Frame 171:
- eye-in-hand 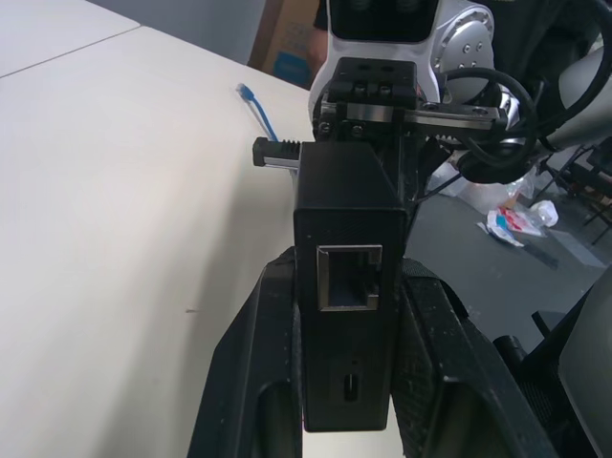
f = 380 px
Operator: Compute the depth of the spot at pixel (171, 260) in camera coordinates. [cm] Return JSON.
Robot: {"answer_cm": 23.7}
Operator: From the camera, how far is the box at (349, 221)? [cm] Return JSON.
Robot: {"answer_cm": 7.0}
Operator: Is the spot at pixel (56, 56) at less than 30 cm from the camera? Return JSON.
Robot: {"answer": false}
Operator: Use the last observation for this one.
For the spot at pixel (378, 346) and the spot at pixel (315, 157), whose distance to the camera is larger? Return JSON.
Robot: {"answer": "spot at pixel (315, 157)"}
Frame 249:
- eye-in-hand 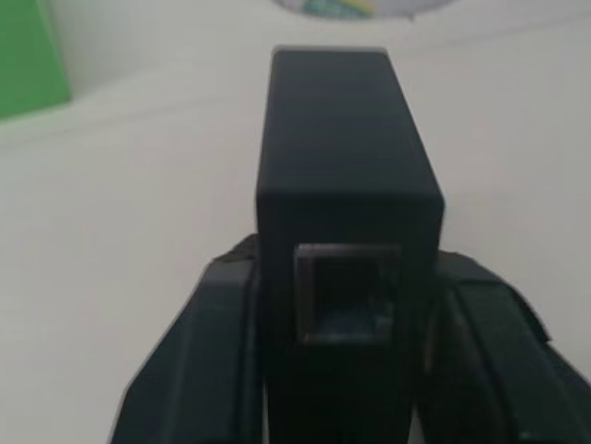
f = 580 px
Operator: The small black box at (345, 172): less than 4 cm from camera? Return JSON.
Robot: {"answer": false}
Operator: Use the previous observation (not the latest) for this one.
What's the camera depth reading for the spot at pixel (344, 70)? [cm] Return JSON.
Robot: {"answer_cm": 16.5}
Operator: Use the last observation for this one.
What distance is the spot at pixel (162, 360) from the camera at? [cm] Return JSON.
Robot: {"answer_cm": 6.4}
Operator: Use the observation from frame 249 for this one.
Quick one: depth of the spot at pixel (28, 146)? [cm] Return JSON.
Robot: {"answer_cm": 18.1}
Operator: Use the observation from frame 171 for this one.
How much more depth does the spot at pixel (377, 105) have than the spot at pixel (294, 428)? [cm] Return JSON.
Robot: {"answer_cm": 9.2}
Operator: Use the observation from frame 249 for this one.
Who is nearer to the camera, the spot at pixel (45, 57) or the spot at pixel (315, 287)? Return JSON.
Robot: {"answer": "spot at pixel (315, 287)"}
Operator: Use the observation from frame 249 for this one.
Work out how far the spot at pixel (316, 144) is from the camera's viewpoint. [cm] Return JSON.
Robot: {"answer_cm": 7.7}
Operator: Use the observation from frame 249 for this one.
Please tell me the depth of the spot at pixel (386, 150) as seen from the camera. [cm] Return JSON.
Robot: {"answer_cm": 7.6}
